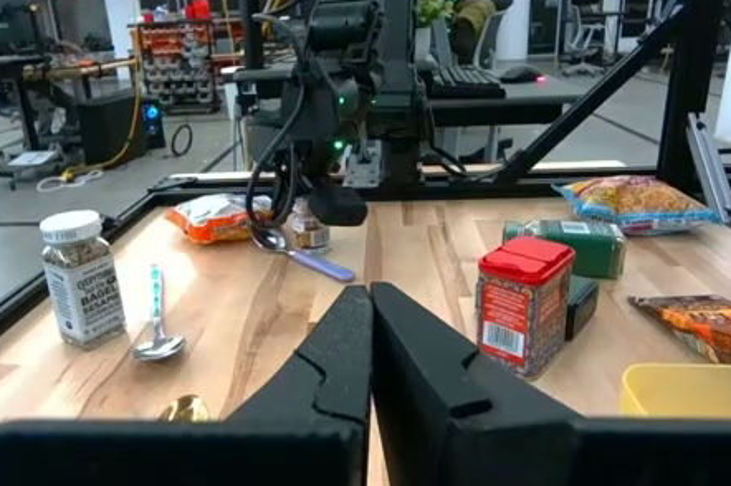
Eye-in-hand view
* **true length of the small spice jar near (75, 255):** 11.5cm
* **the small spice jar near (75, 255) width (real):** 5.4cm
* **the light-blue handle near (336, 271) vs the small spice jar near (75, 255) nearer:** The small spice jar
